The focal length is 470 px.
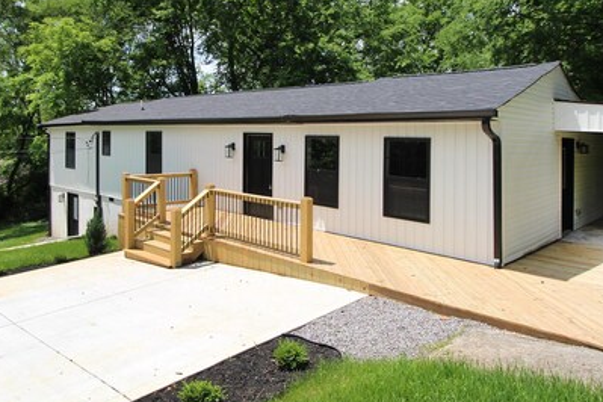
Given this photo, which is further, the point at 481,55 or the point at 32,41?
the point at 32,41

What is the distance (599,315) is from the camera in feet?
17.8

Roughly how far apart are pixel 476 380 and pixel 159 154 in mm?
11170

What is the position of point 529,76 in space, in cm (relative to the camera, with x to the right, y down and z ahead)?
(398, -220, 846)

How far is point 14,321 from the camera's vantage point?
588cm

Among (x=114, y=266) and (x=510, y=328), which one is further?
(x=114, y=266)

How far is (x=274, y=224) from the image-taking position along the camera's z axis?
8097 mm

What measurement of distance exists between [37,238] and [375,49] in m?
19.8

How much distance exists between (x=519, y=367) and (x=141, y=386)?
3.19m

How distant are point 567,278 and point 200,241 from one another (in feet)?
19.7

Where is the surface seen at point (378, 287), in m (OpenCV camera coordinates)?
(1.00, 1.15, 6.32)

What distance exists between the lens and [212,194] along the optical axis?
8.86 metres

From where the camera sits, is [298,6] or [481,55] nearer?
[481,55]

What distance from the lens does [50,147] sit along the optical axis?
18283 millimetres

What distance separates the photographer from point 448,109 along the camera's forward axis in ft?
23.7

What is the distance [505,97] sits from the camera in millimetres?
7289

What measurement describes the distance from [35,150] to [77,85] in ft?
20.2

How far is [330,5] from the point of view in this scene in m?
25.2

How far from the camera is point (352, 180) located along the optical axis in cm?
874

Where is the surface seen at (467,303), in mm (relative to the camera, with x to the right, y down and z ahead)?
(1944, 1197, 5694)

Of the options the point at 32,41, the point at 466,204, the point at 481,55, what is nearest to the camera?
the point at 466,204

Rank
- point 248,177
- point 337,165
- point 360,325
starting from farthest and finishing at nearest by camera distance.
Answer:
point 248,177
point 337,165
point 360,325

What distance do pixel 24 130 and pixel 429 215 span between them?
26.6 metres
